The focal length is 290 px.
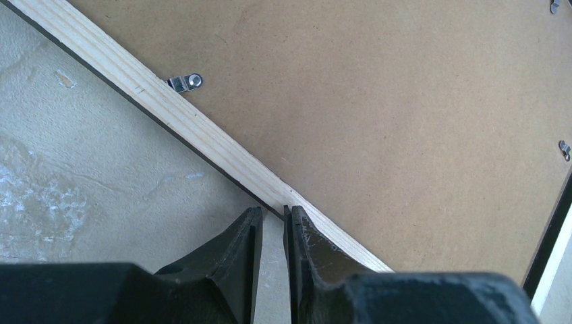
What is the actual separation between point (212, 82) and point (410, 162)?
5.38 inches

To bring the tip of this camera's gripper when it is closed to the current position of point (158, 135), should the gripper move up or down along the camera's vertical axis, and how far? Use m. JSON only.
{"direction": "up", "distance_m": 0.040}

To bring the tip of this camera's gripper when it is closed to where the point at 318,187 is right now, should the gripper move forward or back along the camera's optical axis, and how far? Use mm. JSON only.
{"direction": "forward", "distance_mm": 22}

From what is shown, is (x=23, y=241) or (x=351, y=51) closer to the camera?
(x=23, y=241)

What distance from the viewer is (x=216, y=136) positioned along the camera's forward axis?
140 mm

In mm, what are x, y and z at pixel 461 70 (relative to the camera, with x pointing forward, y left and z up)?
(215, -128, 71)

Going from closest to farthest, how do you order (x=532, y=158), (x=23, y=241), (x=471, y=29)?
(x=23, y=241)
(x=471, y=29)
(x=532, y=158)

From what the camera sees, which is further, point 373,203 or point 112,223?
point 373,203

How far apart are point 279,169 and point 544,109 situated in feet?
0.839

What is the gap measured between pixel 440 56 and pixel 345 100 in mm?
90

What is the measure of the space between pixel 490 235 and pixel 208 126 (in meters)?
0.228

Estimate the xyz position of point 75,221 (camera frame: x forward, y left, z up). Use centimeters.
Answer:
(13.2, 9.9, -2.6)

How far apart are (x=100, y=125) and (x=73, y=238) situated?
0.176 feet

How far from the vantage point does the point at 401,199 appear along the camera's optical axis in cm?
19.3

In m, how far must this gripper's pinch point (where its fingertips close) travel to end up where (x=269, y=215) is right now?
0.018

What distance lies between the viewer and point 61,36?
11.7cm

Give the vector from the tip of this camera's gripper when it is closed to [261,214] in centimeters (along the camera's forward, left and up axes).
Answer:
(0.0, 0.7, 0.0)

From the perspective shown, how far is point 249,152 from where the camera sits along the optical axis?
155mm

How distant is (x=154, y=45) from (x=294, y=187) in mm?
101

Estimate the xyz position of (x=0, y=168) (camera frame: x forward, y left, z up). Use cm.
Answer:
(12.2, 12.4, -0.2)

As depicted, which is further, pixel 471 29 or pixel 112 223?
pixel 471 29

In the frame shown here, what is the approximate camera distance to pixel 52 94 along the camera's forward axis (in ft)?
0.424

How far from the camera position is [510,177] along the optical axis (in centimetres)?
23.5

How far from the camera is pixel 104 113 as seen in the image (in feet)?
0.447

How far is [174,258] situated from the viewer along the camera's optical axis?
0.147 metres

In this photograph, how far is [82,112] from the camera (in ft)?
0.437

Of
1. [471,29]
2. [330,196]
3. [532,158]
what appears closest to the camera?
[330,196]
